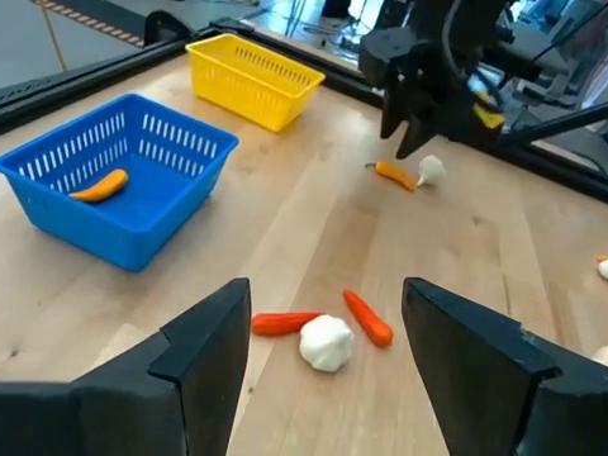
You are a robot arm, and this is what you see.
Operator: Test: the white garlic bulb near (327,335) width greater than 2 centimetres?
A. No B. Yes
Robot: B
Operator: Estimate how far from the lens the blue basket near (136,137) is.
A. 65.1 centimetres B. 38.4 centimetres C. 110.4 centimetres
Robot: B
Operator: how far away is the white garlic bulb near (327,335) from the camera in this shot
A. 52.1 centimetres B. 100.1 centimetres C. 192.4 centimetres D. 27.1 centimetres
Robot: D
